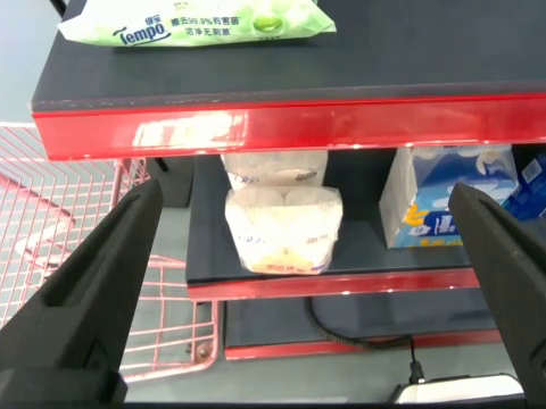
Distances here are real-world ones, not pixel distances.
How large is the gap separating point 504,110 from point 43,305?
0.974ft

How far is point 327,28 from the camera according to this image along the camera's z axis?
27.1 centimetres

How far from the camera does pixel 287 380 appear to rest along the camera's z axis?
3.385 ft

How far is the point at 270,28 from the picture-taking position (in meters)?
0.272

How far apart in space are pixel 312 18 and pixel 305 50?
3.0 centimetres

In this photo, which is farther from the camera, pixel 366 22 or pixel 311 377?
pixel 311 377

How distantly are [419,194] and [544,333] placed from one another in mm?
438

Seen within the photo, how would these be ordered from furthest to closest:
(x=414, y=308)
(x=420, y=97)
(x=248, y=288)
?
1. (x=414, y=308)
2. (x=248, y=288)
3. (x=420, y=97)

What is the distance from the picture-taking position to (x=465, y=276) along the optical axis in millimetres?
634

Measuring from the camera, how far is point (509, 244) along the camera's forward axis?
9.3 centimetres

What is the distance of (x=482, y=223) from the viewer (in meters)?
0.104

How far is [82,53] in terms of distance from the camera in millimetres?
307

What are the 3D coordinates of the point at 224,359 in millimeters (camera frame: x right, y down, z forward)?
(-139, 446, 1059)

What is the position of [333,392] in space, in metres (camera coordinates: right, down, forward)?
(0.169, 0.523, 1.014)

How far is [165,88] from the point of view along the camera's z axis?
282mm

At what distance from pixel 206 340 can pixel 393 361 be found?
1.732 ft

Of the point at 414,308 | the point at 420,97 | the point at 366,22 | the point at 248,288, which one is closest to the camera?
the point at 420,97

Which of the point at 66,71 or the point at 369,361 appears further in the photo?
the point at 369,361

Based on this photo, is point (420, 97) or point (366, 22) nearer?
point (420, 97)

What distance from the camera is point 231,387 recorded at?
1.030 metres

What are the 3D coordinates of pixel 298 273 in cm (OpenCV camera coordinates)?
(4.3, 11.6, 62.1)

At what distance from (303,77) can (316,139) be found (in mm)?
47

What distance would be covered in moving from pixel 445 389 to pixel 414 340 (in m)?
0.207
